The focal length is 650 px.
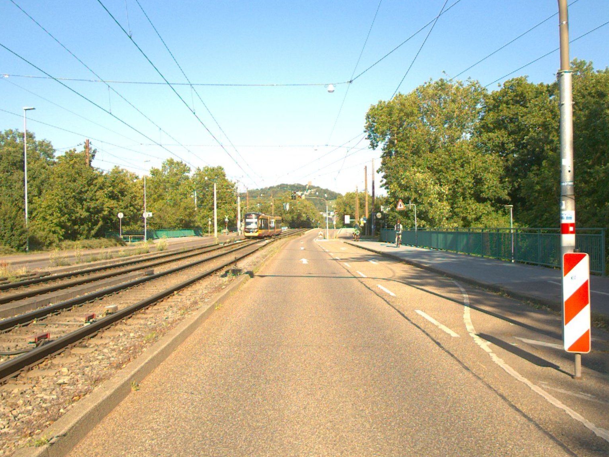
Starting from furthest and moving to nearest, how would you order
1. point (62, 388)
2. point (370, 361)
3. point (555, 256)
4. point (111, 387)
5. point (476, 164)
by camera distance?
point (476, 164), point (555, 256), point (370, 361), point (62, 388), point (111, 387)

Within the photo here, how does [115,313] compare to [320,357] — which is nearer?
[320,357]

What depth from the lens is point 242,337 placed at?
30.0 feet

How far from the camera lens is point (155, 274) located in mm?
23505

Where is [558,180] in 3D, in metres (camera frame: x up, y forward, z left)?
(1.85, 25.83, -10.27)

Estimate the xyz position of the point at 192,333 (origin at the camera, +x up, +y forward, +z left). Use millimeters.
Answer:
(-1433, 9268, 1601)

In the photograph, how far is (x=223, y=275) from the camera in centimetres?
2072

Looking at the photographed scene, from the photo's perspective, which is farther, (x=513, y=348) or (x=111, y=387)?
(x=513, y=348)

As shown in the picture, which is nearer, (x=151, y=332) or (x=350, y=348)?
(x=350, y=348)

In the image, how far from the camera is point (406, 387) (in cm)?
631

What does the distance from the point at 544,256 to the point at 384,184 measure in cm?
4767

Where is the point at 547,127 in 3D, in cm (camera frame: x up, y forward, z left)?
(894, 5931, -2251)

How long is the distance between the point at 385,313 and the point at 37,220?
4140 centimetres

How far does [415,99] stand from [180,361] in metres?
72.4

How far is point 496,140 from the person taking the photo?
66998 mm

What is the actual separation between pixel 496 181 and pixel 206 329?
6185cm

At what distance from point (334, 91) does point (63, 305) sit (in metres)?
21.4

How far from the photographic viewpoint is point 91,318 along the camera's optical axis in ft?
35.1

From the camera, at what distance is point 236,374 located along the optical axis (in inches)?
275

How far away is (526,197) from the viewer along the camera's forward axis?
25.6 metres

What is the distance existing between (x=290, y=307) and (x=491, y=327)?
4069 millimetres

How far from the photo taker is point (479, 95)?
230ft

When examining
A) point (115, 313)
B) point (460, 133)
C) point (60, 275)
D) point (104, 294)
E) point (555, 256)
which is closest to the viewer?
point (115, 313)
